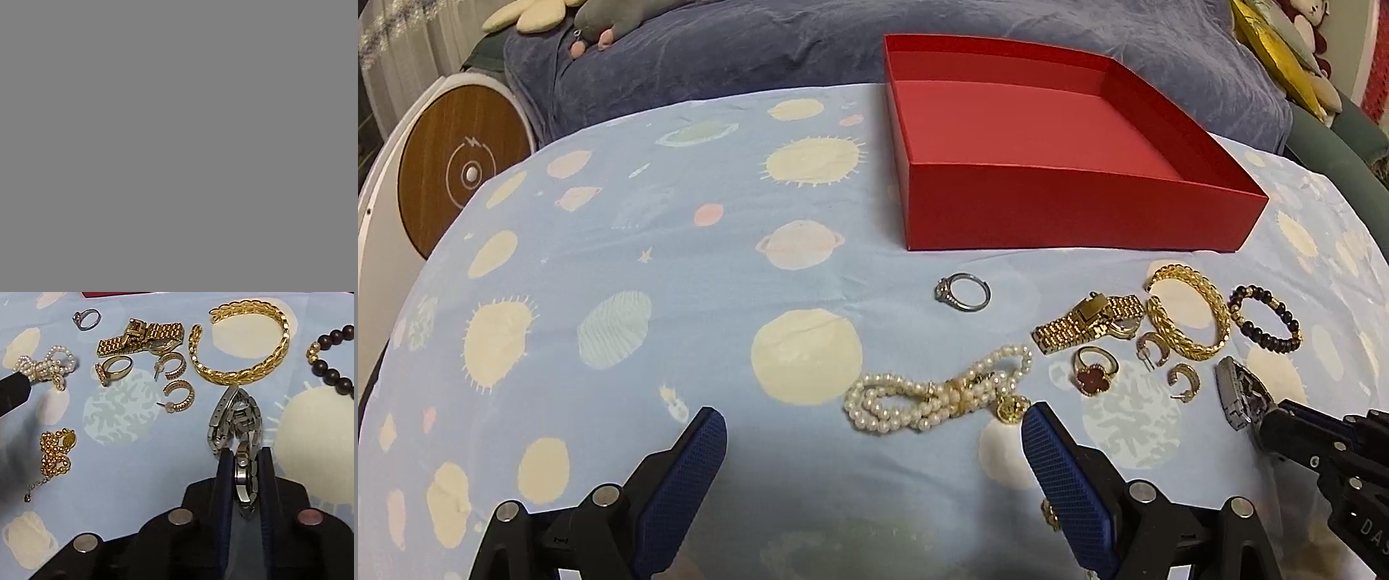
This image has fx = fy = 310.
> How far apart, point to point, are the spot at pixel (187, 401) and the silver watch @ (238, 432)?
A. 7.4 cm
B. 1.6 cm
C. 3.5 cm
C
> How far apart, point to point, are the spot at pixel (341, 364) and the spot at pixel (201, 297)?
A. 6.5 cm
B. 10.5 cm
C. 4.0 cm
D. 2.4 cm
B
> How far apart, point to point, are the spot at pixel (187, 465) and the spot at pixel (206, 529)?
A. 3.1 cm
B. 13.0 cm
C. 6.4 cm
C
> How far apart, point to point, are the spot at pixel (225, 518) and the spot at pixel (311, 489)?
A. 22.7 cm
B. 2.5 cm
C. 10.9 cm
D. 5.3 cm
D
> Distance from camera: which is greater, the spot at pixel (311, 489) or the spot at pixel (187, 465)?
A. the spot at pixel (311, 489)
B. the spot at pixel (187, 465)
B
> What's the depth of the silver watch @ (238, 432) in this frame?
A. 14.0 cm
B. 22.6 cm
A
